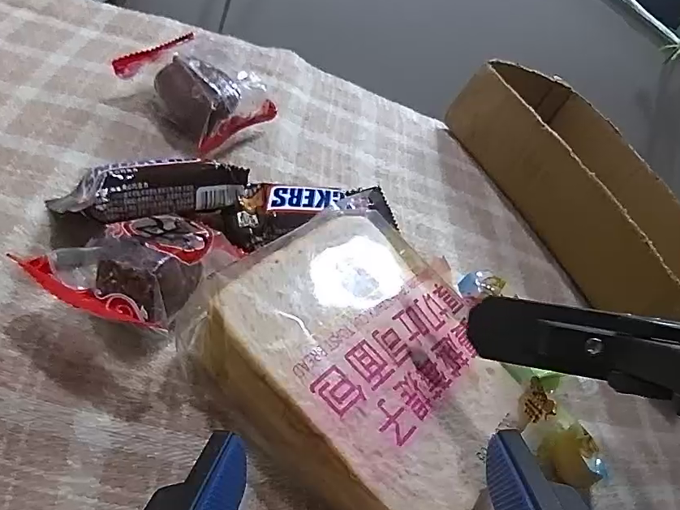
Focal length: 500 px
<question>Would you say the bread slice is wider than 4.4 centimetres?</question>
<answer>Yes.</answer>
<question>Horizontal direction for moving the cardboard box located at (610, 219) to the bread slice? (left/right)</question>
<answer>left</answer>
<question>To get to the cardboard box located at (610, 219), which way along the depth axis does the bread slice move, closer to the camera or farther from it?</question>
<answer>farther</answer>
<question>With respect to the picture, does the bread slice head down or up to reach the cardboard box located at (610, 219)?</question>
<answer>up</answer>
